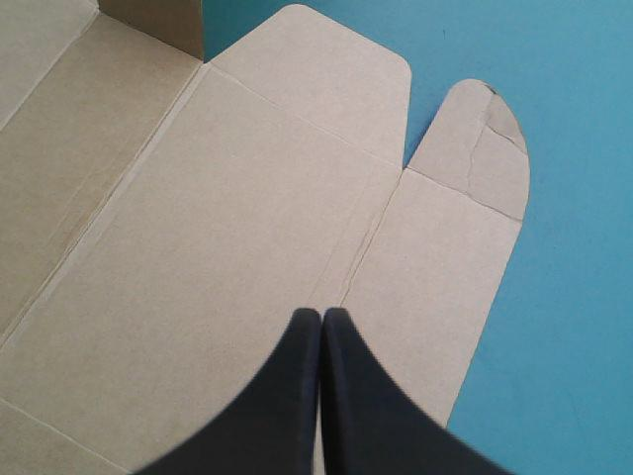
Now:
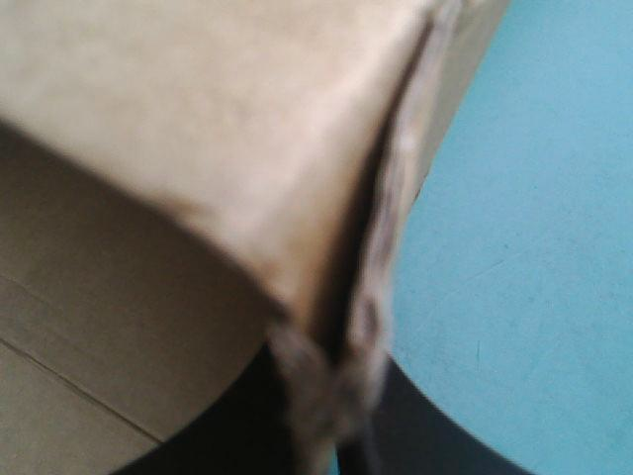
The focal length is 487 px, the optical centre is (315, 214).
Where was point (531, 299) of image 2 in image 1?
[346, 108]
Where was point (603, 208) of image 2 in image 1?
[380, 54]
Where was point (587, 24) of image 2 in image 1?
out of view
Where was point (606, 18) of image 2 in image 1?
out of view
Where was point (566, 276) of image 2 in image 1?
[363, 94]
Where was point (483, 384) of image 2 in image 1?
[325, 154]
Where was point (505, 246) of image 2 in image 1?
[329, 84]
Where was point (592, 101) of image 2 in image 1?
out of view
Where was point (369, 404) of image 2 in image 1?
on the gripper
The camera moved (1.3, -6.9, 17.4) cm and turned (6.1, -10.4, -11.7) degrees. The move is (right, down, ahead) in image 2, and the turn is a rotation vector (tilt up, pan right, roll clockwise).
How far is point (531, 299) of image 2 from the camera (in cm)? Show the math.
In image 1: (346, 108)
Lens distortion: small
Corrected for the turn = (346, 108) rotated by (-6.1, 10.4, 11.7) degrees = (451, 176)
Shift in y = 176 - 299 = -123 px
Pixels from centre = 176 - 214 = -38 px
Depth = (focal length * move down - pixels from centre * move ahead) / shift = (487 * (-6.9) - (-38) * 17.4) / (-123) = (-3360.3 - (-661.2)) / (-123) = -2699.1 / (-123) = 21.9 cm
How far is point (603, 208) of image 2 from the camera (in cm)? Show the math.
In image 1: (380, 54)
Lens distortion: small
Corrected for the turn = (380, 54) rotated by (-6.1, 10.4, 11.7) degrees = (497, 129)
Shift in x = 497 - 603 = -106 px
Pixels from centre = 497 - 315 = 182 px
Depth = (focal length * move right - pixels from centre * move ahead) / shift = (487 * 1.3 - 182 * 17.4) / (-106) = (633.1 - 3166.8) / (-106) = -2533.7 / (-106) = 23.9 cm
